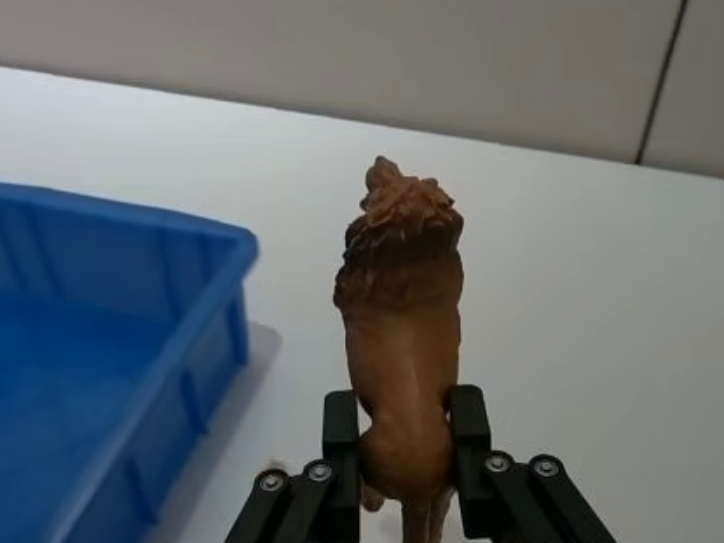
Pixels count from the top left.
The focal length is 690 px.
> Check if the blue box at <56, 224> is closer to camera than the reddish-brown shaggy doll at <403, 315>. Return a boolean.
false
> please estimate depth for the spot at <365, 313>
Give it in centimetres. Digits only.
17.3
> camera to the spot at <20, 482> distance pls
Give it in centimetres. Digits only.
30.8
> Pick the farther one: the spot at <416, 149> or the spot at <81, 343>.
spot at <416, 149>
